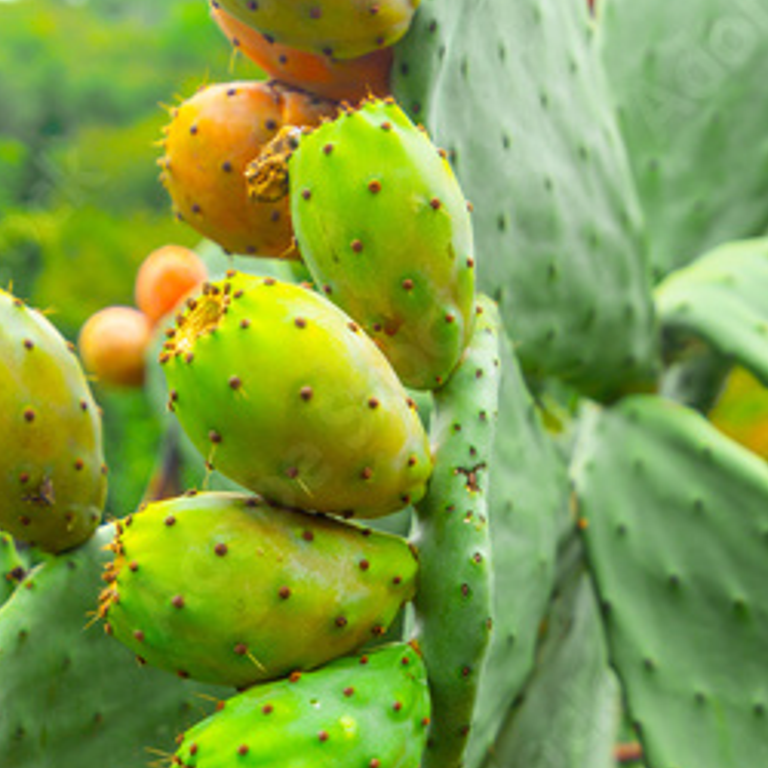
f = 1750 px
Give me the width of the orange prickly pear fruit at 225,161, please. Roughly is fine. 5 centimetres.
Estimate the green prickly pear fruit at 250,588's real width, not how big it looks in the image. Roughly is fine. 4 centimetres.
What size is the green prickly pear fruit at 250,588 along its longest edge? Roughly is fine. 7 centimetres.
